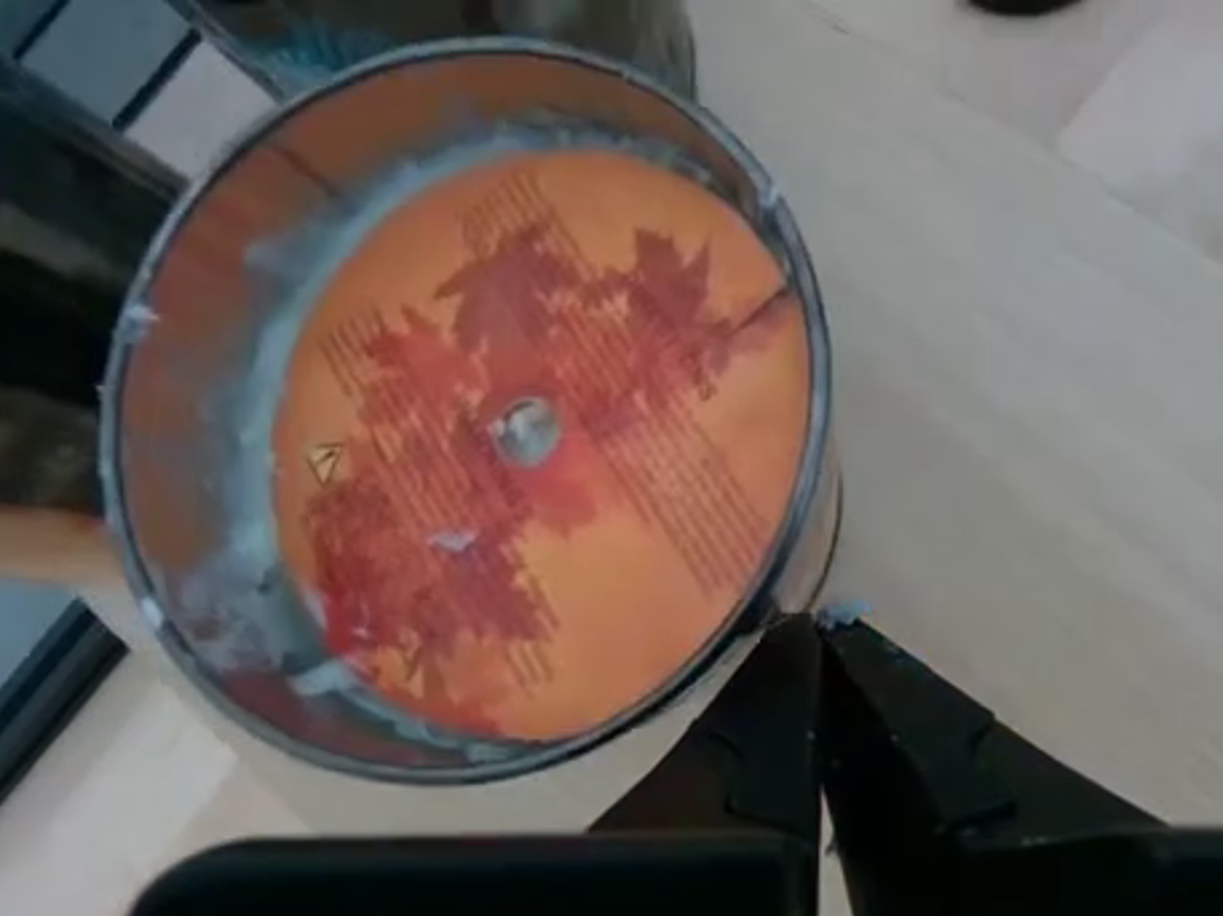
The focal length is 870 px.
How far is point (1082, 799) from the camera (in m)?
0.061
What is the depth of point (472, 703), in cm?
9.6
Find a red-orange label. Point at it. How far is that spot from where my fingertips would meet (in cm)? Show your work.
Where the fingertips would meet: at (804, 642), depth ≈ 11.0 cm
Red-orange label: at (541, 432), depth ≈ 10.1 cm
Ahead = object depth - fingertip depth = 10.1 - 11.0 = -0.9 cm
Right of the fingertips ≈ -3.1 cm
Down from the fingertips ≈ -2.6 cm
Total distance = √(ahead² + right² + down²) = √((-0.9)² + (-3.1)² + (-2.6)²) = 4.1 cm
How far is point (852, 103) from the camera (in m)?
0.170
